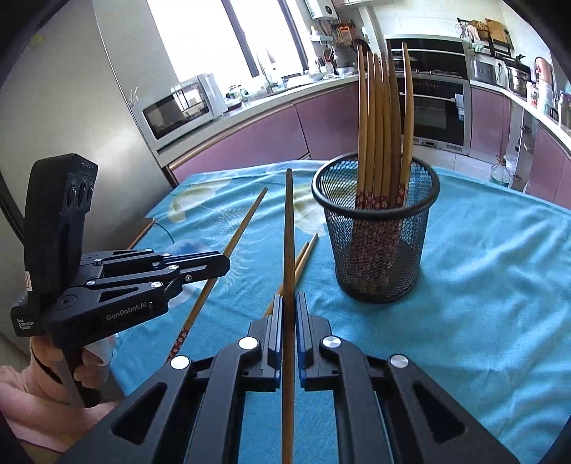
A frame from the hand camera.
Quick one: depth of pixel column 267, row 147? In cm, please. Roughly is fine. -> 96 cm.
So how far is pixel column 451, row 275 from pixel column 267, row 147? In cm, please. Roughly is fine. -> It's about 97 cm.
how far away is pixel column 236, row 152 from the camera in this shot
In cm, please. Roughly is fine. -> Approximately 85 cm.
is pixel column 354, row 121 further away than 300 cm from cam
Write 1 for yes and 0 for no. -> 0
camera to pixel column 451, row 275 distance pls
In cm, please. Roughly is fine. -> That's 16 cm.
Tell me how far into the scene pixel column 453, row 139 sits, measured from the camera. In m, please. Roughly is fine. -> It's 1.47 m away.
